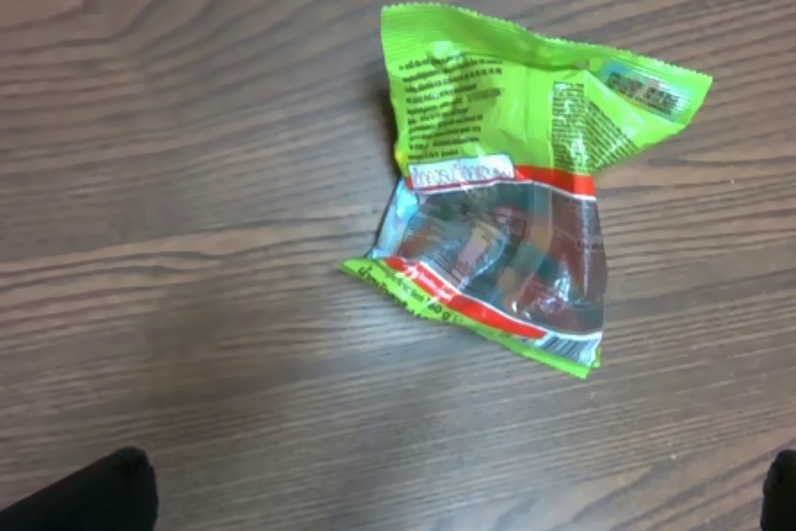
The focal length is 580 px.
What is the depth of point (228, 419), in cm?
27.5
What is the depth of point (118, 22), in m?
0.271
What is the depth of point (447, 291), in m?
0.261
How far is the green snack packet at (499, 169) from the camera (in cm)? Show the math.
Actual size ≈ 12.9 cm
Endpoints: (442, 320), (550, 37)
Size in pixels = √((550 - 442)² + (320 - 37)²) = 303 px
Depth = focal length · actual size / size in pixels = 580 · 12.9 / 303 = 24.7 cm
